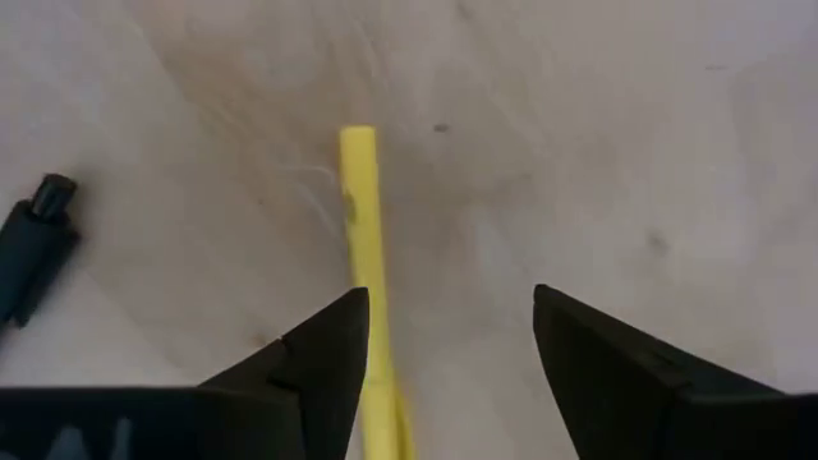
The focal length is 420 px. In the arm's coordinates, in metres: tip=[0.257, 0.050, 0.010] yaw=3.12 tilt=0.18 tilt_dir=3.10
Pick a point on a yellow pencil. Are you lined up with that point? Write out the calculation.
Yellow pencil: at (364, 243)
Spot straight below the gripper: (432, 267)
Offset right in the image ≈ -0.020 m
Offset up in the image ≈ 0.011 m
Image right, in the arm's axes = (cos(yaw), sin(yaw)) = (cos(3.12), sin(3.12)) = (-1.000, 0.022)
Image up, in the arm's axes = (-sin(yaw), cos(yaw)) = (-0.022, -1.000)
Move = offset right × image right + offset up × image up = -0.020 × (-1.000, 0.022) + 0.011 × (-0.022, -1.000) = (0.020, -0.011) m
Target = tip + move = (0.257, 0.050) + (0.020, -0.011) = (0.277, 0.039) m
Length of the move = √(0.020² + (-0.011)²) = 0.023 m
Lined up (within 0.02 m)? 0.023 ≥ 0.02, so no
